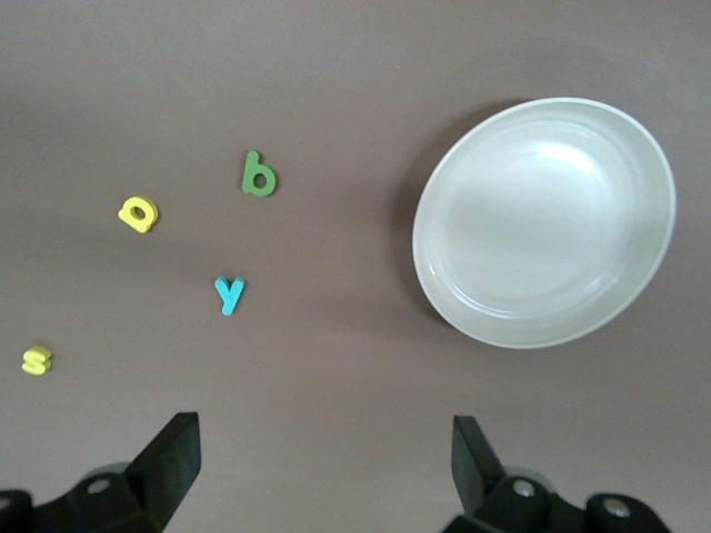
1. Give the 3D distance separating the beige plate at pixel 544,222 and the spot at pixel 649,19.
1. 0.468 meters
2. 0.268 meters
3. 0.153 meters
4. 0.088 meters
3
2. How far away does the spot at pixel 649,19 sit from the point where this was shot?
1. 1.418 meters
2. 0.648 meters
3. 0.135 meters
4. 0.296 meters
4
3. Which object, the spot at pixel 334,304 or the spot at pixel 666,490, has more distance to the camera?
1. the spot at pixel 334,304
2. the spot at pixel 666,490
2
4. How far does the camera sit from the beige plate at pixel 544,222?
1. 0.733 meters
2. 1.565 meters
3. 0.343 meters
3
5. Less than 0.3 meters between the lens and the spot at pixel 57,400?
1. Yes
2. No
2
